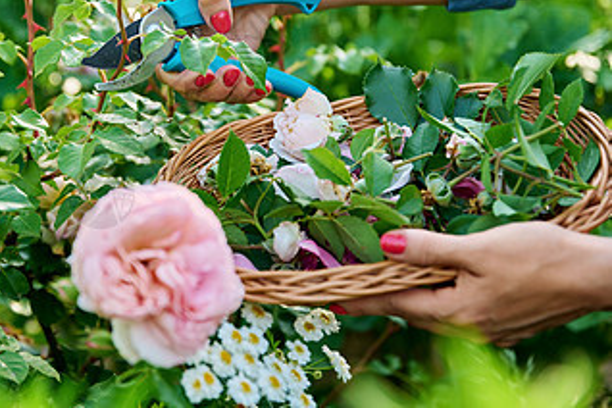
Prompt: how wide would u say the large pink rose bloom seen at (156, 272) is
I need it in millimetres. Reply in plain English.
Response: The large pink rose bloom seen at (156, 272) measures 106 mm across.

